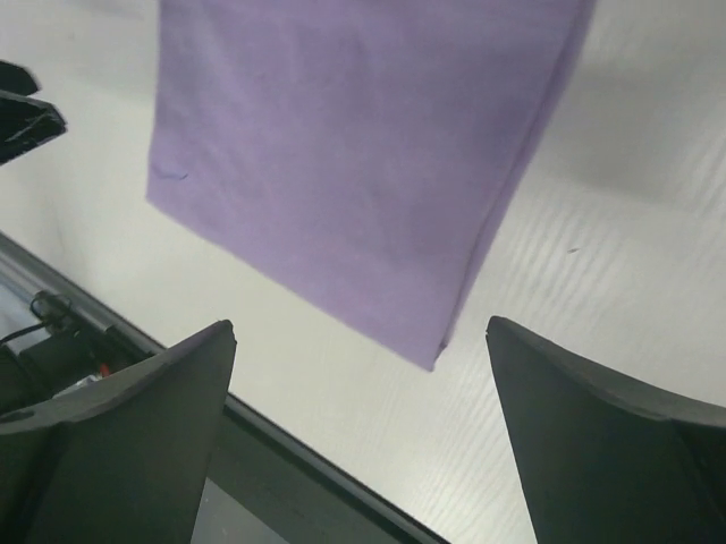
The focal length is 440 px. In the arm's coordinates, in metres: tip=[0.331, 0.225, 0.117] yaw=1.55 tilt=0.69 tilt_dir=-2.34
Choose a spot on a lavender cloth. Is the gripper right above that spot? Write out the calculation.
Lavender cloth: at (346, 142)
Going straight down, the gripper lands at: (465, 239)
Error right in the picture ≈ -0.071 m
Error up in the picture ≈ 0.045 m
Picture right, in the arm's axes = (cos(yaw), sin(yaw)) = (cos(1.55), sin(1.55)) = (0.021, 1.000)
Picture up, in the arm's axes = (-sin(yaw), cos(yaw)) = (-1.000, 0.021)
Move = error right * picture right + error up * picture up = -0.071 * (0.021, 1.000) + 0.045 * (-1.000, 0.021) = (-0.046, -0.070) m
New position = tip + move = (0.331, 0.225) + (-0.046, -0.070) = (0.285, 0.155) m
Length of the move = sqrt((-0.046)^2 + (-0.070)^2) = 0.084 m
Lined up (within 0.02 m)? 0.084 >= 0.02, so no
